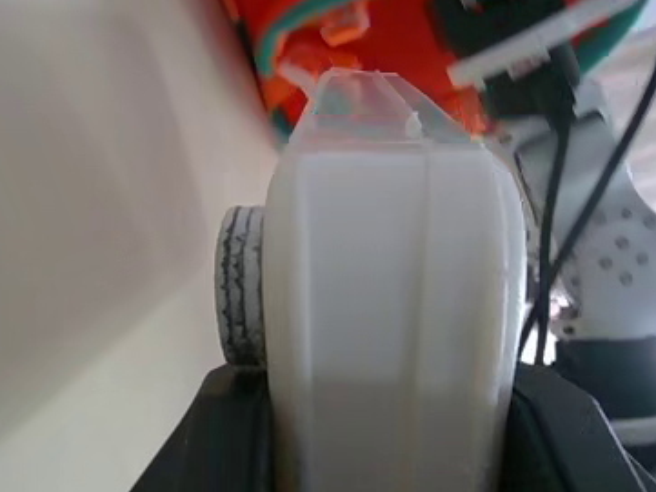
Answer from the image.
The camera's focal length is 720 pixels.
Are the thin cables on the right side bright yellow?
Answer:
No, the thin cables on the right are black.
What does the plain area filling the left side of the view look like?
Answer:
It is a smooth, pale off-white surface with soft shadows on it.
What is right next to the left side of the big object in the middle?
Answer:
A round-edged grey piece with dark wavy lines is right beside its left side.
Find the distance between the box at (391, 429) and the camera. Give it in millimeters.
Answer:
72 mm
